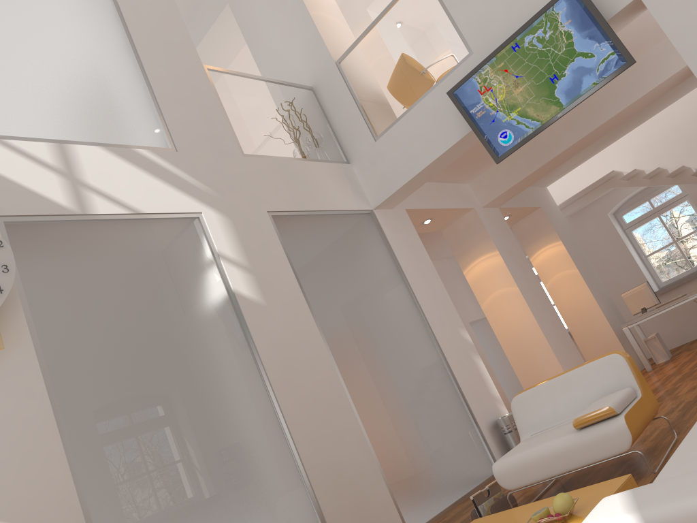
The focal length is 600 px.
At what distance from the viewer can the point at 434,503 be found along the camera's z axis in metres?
5.07

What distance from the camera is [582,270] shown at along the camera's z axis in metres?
9.83

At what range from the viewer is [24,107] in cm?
434

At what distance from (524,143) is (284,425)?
318 centimetres

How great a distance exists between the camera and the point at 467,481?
547 cm

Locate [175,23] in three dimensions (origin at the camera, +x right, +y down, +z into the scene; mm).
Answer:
(-1707, -2353, 5971)

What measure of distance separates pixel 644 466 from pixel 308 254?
3189 mm

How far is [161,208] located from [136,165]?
1.33 feet

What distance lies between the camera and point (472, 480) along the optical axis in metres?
5.53

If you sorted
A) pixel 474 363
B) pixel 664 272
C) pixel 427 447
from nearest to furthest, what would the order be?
pixel 427 447
pixel 474 363
pixel 664 272

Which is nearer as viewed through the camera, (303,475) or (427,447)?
(303,475)

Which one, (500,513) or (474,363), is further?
(474,363)

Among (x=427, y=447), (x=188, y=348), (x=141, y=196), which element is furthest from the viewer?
(x=427, y=447)

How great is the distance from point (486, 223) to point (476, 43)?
10.3 feet

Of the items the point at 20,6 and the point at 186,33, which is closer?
the point at 20,6

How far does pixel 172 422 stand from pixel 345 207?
10.2 ft

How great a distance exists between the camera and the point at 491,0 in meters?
5.55

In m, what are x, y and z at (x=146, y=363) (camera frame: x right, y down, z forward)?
(-1.33, 0.68, 3.98)

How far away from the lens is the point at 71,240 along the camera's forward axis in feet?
13.3

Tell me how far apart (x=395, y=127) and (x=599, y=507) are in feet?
17.1

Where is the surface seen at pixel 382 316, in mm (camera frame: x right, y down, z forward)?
(334, 532, 5857)

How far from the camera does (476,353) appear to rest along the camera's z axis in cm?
658

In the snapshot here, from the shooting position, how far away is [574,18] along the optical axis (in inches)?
192
